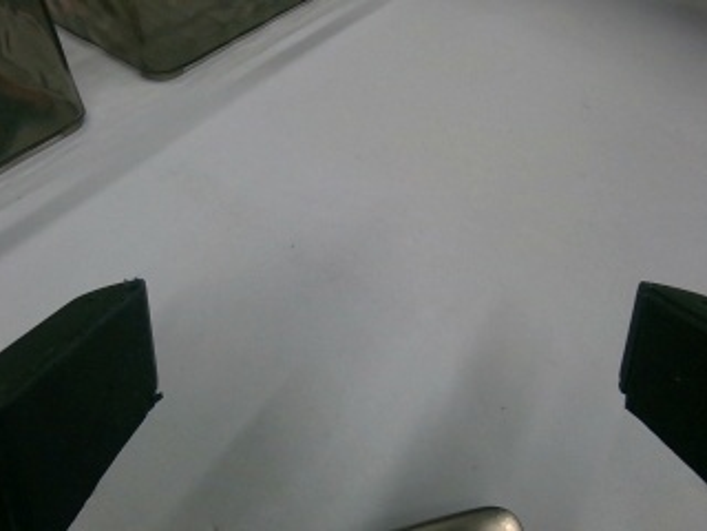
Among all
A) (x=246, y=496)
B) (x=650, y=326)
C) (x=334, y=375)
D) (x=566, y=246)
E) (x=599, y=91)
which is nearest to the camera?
(x=650, y=326)

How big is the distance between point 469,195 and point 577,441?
0.307ft

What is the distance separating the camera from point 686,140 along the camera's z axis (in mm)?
225

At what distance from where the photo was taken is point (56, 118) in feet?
0.566

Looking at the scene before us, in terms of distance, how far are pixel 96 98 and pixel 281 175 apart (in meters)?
0.087

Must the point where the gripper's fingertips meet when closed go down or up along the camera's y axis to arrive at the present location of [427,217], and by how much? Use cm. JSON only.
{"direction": "up", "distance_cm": 2.5}

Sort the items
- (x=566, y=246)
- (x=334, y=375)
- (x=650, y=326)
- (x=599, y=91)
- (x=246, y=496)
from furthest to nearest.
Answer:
(x=599, y=91), (x=566, y=246), (x=334, y=375), (x=246, y=496), (x=650, y=326)

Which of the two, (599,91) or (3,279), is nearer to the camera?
(3,279)

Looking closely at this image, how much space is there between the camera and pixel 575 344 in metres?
0.152

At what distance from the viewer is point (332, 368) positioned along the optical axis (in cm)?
13.7

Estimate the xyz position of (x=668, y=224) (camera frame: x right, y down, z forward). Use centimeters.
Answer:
(12.4, -1.6, 18.9)

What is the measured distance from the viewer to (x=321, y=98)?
211 mm

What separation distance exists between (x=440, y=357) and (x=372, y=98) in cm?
12.6

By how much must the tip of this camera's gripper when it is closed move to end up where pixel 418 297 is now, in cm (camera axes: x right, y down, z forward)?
(1.3, 0.3, 4.2)

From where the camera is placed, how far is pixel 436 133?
206 millimetres

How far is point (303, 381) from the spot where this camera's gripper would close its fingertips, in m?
0.039

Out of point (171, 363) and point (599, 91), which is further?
point (599, 91)

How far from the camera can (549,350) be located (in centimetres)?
14.9

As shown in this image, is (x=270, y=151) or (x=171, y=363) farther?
(x=270, y=151)

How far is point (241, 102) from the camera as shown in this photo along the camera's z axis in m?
0.202

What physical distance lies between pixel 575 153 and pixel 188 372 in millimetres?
179

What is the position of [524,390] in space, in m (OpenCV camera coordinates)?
(0.050, 0.036, 0.140)

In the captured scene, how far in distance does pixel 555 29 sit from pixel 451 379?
232 millimetres

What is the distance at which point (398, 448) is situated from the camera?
0.414 feet

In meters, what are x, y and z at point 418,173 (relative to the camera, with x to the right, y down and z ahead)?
(0.026, -0.036, 0.190)

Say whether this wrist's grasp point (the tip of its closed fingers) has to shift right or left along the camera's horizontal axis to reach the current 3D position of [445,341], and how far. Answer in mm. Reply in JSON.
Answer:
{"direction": "right", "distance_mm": 20}

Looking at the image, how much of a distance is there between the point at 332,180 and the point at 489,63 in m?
0.122
